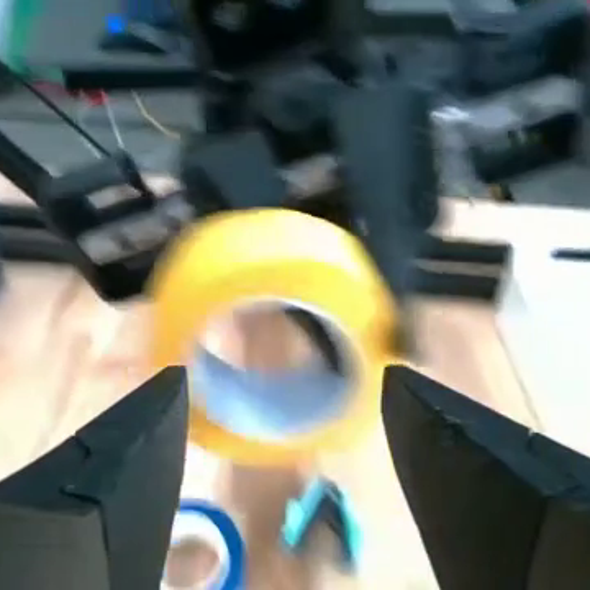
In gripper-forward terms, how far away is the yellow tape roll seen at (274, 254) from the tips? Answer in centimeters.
1.1

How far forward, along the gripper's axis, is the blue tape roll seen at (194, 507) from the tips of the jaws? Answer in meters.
0.140

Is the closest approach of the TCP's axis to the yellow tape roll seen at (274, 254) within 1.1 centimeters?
No

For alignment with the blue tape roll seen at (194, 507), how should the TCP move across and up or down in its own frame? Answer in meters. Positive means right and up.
-0.038, -0.160

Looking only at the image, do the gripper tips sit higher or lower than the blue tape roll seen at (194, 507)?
Higher

